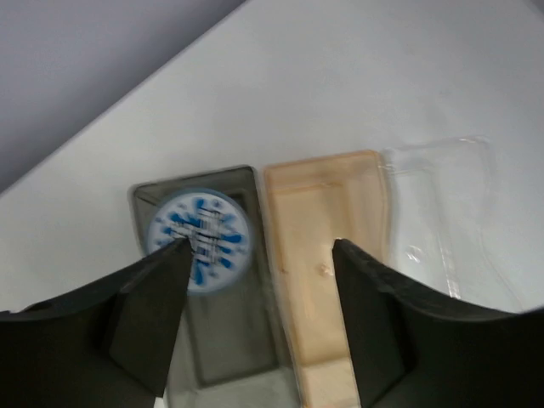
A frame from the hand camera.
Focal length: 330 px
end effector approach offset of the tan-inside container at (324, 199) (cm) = 10.1
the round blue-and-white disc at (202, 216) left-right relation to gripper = left
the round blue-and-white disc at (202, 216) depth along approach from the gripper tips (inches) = 1.6
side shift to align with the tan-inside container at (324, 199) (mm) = 48 to the right
